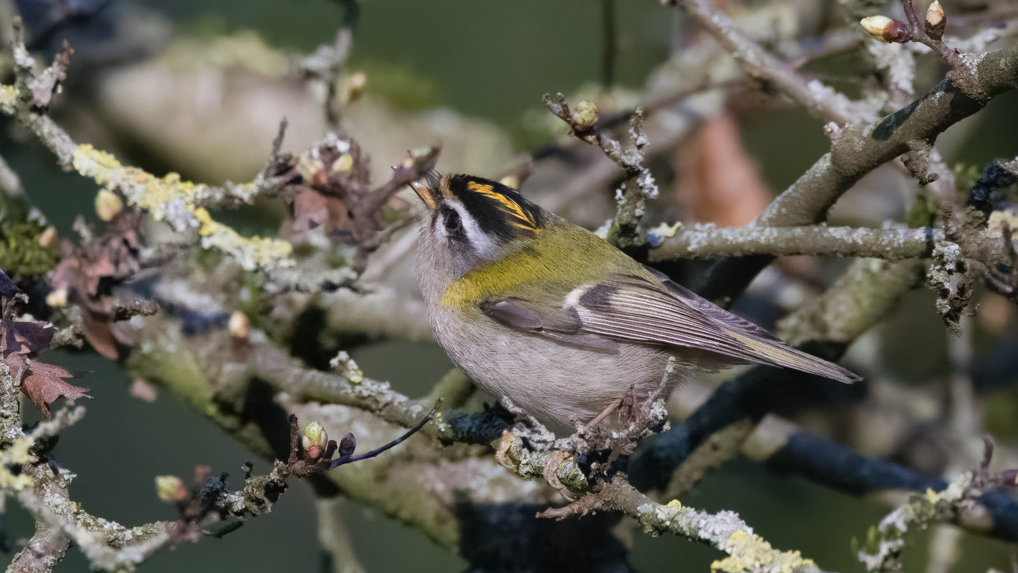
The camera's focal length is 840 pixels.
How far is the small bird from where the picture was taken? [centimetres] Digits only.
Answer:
15.3
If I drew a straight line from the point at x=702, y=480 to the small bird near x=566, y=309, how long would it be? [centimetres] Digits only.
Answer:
6.2
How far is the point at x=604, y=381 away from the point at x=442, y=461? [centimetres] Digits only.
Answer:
5.2
